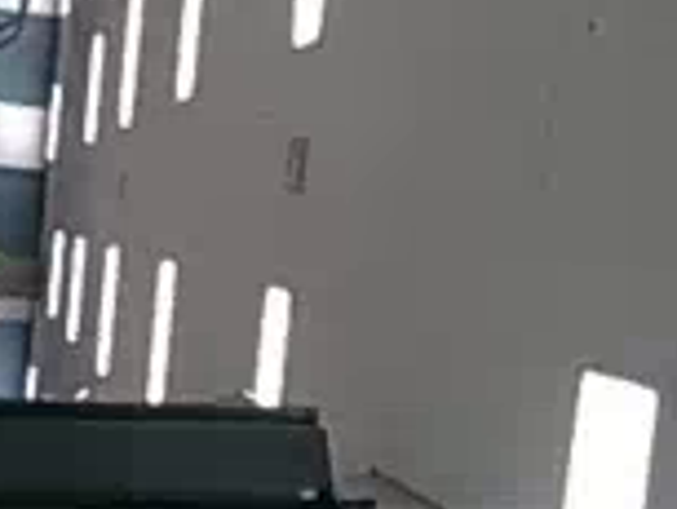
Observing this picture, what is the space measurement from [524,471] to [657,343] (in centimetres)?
60.4

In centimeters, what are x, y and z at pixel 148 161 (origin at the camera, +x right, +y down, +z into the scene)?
(-158.1, -77.0, 782.3)

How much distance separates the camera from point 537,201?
278.8 centimetres

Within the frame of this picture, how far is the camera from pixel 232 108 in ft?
19.005

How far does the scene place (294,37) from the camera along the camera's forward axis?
15.746 feet

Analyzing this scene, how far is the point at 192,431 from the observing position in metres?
1.785

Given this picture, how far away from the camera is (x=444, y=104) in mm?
3358

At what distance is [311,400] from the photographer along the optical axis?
4.163m

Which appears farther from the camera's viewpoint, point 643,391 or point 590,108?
point 590,108

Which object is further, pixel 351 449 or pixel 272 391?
pixel 272 391

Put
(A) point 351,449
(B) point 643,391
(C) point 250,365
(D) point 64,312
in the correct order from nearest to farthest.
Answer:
(B) point 643,391, (A) point 351,449, (C) point 250,365, (D) point 64,312

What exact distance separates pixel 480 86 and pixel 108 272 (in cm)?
610.2

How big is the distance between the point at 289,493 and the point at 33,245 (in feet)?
34.219

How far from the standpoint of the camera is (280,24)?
5075 mm

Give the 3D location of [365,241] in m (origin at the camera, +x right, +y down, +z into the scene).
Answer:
(0.087, -0.049, 3.825)

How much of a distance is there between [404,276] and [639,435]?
4.255ft

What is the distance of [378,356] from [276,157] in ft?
5.478

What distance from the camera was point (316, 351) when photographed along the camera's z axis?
13.725 feet

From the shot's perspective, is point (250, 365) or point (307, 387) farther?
point (250, 365)

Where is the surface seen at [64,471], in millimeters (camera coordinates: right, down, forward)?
(-490, 389, 1648)

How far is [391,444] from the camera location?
3434mm

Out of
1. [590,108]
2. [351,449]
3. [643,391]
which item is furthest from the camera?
[351,449]

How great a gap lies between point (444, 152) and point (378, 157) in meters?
0.513
